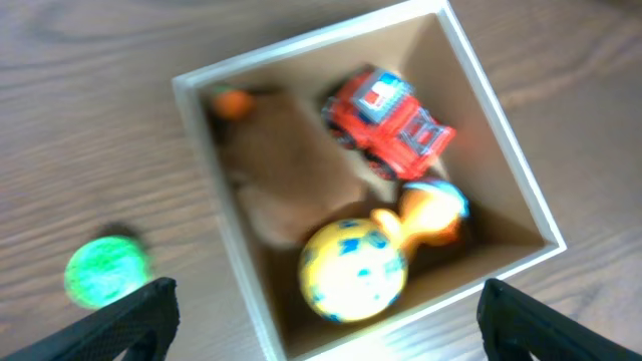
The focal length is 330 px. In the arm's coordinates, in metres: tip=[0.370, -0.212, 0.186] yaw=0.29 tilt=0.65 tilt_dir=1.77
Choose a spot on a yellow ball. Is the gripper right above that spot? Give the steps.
Yellow ball: pixel (353, 267)
Going straight down, the gripper lands at: (308, 269)
Gap right in the picture ≈ 0.025 m
Gap up in the picture ≈ 0.002 m
Picture right, in the arm's axes = (cos(yaw), sin(yaw)) = (cos(0.29), sin(0.29)) = (0.958, 0.286)
Picture up, in the arm's axes = (-sin(yaw), cos(yaw)) = (-0.286, 0.958)
Move = gap right * picture right + gap up * picture up = 0.025 * (0.958, 0.286) + 0.002 * (-0.286, 0.958) = (0.023, 0.009) m
Goal = tip + move = (0.370, -0.212) + (0.023, 0.009) = (0.393, -0.203) m
Length of the move = sqrt(0.023^2 + 0.009^2) = 0.025 m
Lined up (within 0.02 m)? 0.025 >= 0.02, so no
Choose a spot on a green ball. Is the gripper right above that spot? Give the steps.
Green ball: pixel (107, 266)
Going straight down, the gripper lands at: (308, 269)
Gap right in the picture ≈ -0.154 m
Gap up in the picture ≈ -0.004 m
Picture right, in the arm's axes = (cos(yaw), sin(yaw)) = (cos(0.29), sin(0.29)) = (0.958, 0.286)
Picture up, in the arm's axes = (-sin(yaw), cos(yaw)) = (-0.286, 0.958)
Move = gap right * picture right + gap up * picture up = -0.154 * (0.958, 0.286) + (-0.004) * (-0.286, 0.958) = (-0.146, -0.048) m
Goal = tip + move = (0.370, -0.212) + (-0.146, -0.048) = (0.224, -0.260) m
Length of the move = sqrt((-0.146)^2 + (-0.048)^2) = 0.154 m
Lined up (within 0.02 m)? 0.154 >= 0.02, so no
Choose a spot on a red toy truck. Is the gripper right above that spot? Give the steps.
Red toy truck: pixel (379, 121)
Going straight down, the gripper lands at: (308, 269)
Gap right in the picture ≈ 0.051 m
Gap up in the picture ≈ 0.104 m
Picture right, in the arm's axes = (cos(yaw), sin(yaw)) = (cos(0.29), sin(0.29)) = (0.958, 0.286)
Picture up, in the arm's axes = (-sin(yaw), cos(yaw)) = (-0.286, 0.958)
Move = gap right * picture right + gap up * picture up = 0.051 * (0.958, 0.286) + 0.104 * (-0.286, 0.958) = (0.019, 0.114) m
Goal = tip + move = (0.370, -0.212) + (0.019, 0.114) = (0.389, -0.098) m
Length of the move = sqrt(0.019^2 + 0.114^2) = 0.116 m
Lined up (within 0.02 m)? 0.116 >= 0.02, so no
